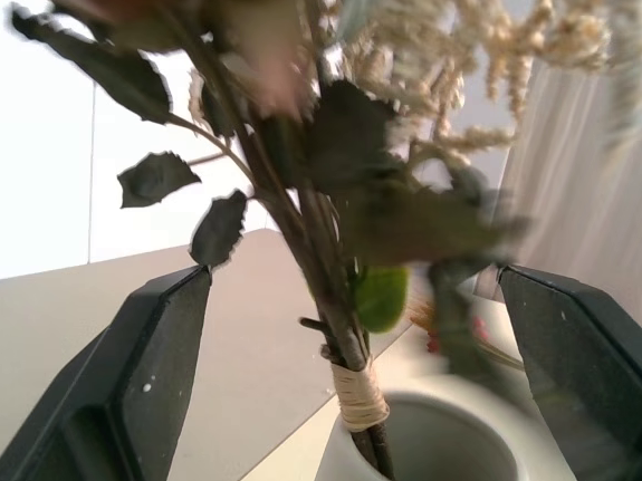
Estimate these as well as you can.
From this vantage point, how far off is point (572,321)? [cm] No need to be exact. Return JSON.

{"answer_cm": 8}

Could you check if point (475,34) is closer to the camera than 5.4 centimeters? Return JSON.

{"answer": false}

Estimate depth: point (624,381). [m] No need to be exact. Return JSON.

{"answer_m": 0.06}

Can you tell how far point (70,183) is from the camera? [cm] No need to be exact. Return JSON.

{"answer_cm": 54}

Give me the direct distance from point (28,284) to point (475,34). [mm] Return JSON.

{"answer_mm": 571}

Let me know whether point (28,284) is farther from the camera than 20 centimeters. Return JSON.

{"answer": true}

